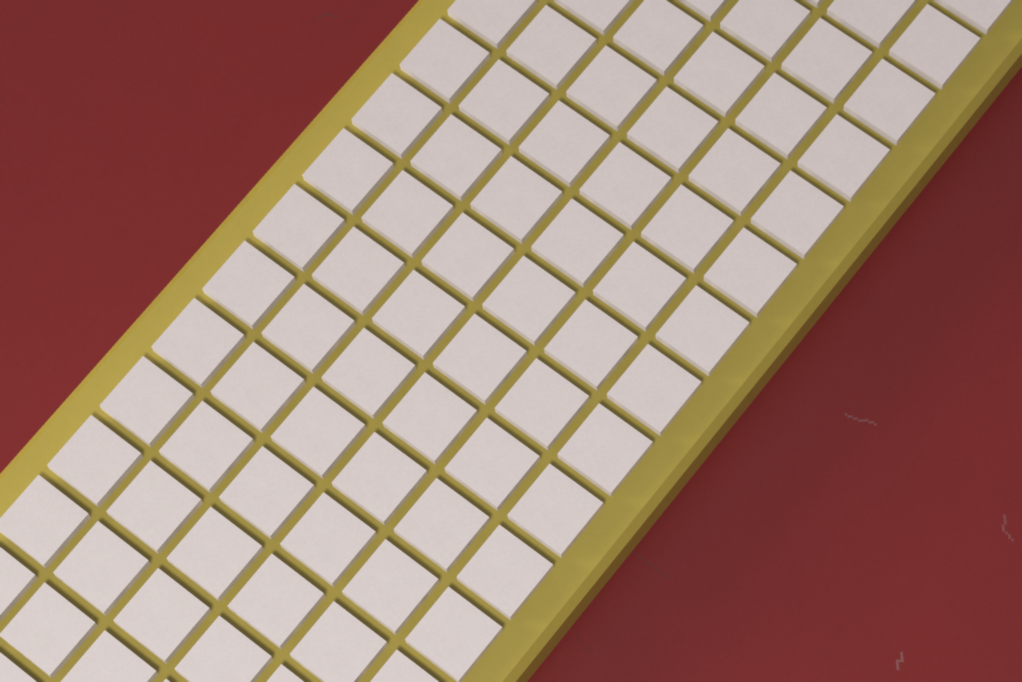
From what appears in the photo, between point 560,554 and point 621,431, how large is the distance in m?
0.033

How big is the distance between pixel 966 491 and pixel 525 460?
0.347ft

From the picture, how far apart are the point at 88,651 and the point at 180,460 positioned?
0.166 feet

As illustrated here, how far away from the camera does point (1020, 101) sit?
2.395 ft

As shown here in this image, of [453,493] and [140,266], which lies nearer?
[453,493]

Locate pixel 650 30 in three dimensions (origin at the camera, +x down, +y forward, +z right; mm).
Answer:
(-77, 725, 35)

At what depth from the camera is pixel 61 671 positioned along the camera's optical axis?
2.218ft

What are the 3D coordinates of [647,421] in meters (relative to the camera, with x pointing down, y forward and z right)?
(0.019, 0.687, 0.032)

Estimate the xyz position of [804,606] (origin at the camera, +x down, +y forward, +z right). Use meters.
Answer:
(0.063, 0.685, 0.069)

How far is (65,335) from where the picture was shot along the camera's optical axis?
0.722 meters

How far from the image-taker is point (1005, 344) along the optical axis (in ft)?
2.318

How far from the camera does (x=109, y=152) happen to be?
2.428ft

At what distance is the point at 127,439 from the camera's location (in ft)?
2.284

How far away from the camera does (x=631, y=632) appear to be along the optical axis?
0.686m

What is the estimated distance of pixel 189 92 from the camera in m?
0.745

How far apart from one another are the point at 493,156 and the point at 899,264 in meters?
0.104

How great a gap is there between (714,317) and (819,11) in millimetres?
88

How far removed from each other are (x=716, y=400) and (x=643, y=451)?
0.022 metres

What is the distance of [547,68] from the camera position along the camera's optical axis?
2.370 feet
